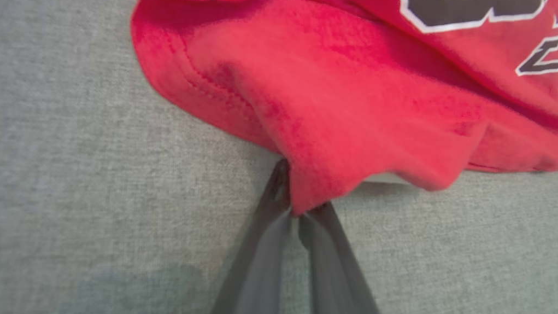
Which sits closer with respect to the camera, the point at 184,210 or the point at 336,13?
the point at 184,210

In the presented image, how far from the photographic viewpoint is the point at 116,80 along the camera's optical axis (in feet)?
0.31

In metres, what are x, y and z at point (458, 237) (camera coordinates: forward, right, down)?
(0.115, 0.080, 0.036)

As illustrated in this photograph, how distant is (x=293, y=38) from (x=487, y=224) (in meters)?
0.13

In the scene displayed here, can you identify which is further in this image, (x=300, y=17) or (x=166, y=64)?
(x=300, y=17)

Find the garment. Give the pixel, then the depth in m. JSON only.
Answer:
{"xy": [374, 108], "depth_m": 0.115}

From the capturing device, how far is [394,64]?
12.7cm

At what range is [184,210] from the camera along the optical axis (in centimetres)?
8.5

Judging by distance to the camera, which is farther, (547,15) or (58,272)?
(547,15)

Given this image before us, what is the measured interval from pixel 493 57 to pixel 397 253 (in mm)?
113

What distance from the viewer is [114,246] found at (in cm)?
7.6

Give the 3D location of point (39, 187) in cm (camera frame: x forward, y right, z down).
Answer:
(7.5, -6.8, 0.9)

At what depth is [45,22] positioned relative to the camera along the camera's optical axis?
9.3cm

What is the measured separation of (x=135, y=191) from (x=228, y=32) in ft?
0.21

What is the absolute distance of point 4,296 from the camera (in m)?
0.07

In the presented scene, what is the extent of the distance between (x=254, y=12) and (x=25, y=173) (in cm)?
9.5

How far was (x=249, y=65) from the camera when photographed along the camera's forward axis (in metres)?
0.09

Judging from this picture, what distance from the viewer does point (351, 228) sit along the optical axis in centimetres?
10.0
